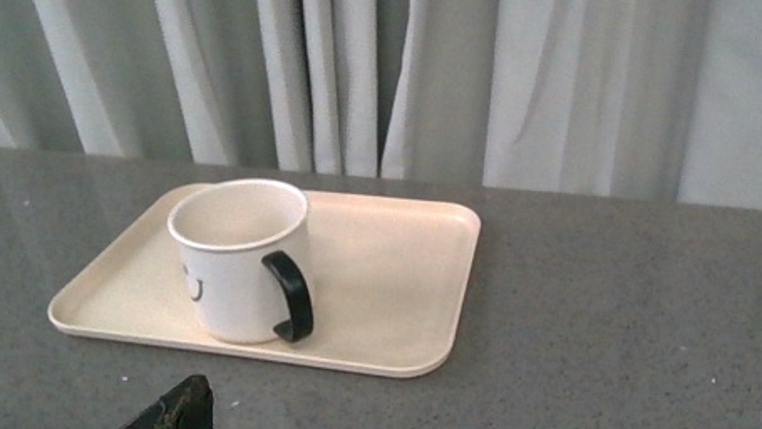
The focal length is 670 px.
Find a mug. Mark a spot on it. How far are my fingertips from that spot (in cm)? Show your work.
Where the fingertips would meet: pixel (486, 399), depth ≈ 10.0 cm
Mug: pixel (257, 295), depth ≈ 44.9 cm
Forward = object depth − fingertip depth = 44.9 − 10.0 = 34.9 cm
Right of the fingertips ≈ -12.7 cm
Down from the fingertips ≈ 0.9 cm
Distance = √(forward² + right² + down²) = √(34.9² + (-12.7)² + 0.9²) = 37.1 cm
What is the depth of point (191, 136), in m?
0.718
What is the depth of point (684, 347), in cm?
47.3
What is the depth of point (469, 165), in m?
0.692
